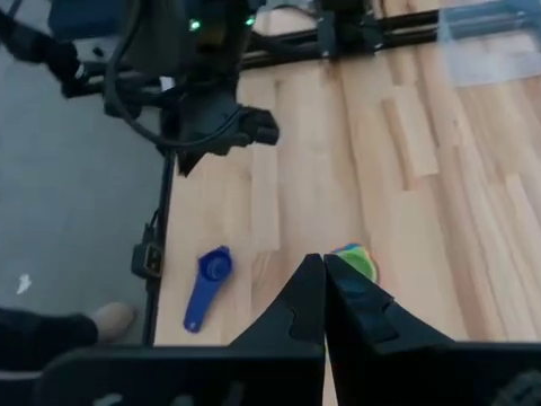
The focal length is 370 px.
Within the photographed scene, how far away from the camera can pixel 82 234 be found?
1712 millimetres

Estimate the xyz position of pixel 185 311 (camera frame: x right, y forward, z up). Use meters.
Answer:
(-0.129, 0.563, -0.166)

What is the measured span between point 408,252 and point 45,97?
2.39 meters

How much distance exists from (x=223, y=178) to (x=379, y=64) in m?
0.39

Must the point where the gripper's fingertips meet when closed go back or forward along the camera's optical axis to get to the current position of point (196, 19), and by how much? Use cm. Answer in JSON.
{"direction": "forward", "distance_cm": 16.2}

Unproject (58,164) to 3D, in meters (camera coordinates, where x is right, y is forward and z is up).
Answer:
(-1.101, 1.954, 0.202)

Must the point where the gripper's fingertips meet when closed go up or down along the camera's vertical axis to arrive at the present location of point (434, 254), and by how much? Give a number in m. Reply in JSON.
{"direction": "down", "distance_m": 0.057}

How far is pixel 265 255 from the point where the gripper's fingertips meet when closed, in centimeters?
48.0

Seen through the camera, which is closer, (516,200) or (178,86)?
(178,86)

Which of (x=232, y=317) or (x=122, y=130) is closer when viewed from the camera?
(x=232, y=317)

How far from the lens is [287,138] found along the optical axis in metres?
0.69

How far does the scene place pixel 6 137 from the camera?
6.980 ft

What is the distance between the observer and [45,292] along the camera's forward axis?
1597 millimetres

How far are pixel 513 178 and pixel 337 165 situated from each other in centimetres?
28.4

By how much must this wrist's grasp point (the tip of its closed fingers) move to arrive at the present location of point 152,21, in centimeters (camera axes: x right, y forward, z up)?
(-10.2, 16.5, 15.2)

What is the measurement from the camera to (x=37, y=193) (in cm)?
187.9

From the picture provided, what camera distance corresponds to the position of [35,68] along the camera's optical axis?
7.853ft

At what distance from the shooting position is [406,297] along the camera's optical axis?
51.2 cm

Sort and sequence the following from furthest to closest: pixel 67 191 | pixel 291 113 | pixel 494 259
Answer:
pixel 67 191
pixel 291 113
pixel 494 259

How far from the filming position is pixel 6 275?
167.6 centimetres

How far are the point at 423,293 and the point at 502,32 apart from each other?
577 millimetres

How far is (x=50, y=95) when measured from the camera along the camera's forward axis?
2238mm

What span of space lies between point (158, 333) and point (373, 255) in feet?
1.13

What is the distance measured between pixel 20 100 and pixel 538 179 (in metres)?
2.63

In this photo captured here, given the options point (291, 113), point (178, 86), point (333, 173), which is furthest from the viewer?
point (291, 113)

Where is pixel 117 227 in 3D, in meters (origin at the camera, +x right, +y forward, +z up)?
(-0.690, 1.695, -0.111)
